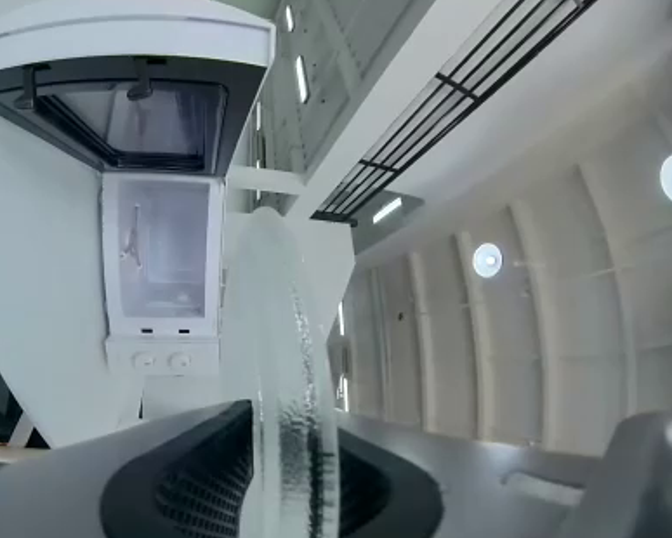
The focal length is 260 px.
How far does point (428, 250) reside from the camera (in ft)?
18.967

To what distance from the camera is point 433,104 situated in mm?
2784

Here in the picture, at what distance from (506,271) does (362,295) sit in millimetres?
3206

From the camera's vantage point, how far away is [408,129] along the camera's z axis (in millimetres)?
3118

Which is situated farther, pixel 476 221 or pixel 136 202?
pixel 476 221

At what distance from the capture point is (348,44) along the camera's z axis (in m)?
2.816

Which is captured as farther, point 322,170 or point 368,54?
point 322,170

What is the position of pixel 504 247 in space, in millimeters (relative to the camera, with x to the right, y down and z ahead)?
(3049, -401, 4603)

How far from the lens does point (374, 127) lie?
280.7 centimetres

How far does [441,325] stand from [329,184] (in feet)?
11.629

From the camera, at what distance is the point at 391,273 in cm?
631.5

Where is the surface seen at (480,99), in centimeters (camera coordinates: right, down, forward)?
(171.1, -188.5, 268.1)

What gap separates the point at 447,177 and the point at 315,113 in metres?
2.241

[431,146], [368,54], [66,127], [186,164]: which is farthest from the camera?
[431,146]

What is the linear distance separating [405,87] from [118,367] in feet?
9.855

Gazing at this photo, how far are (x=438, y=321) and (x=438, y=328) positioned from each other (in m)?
0.138

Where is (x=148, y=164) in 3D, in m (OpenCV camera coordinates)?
(-0.299, -0.182, 0.347)

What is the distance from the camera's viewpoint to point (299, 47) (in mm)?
3815

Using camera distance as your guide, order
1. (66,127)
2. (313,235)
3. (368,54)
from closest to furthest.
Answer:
1. (66,127)
2. (368,54)
3. (313,235)

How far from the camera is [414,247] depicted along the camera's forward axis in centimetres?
589.0

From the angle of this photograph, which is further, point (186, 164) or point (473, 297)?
point (473, 297)

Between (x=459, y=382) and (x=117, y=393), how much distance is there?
5536 millimetres

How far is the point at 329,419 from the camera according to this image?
84mm
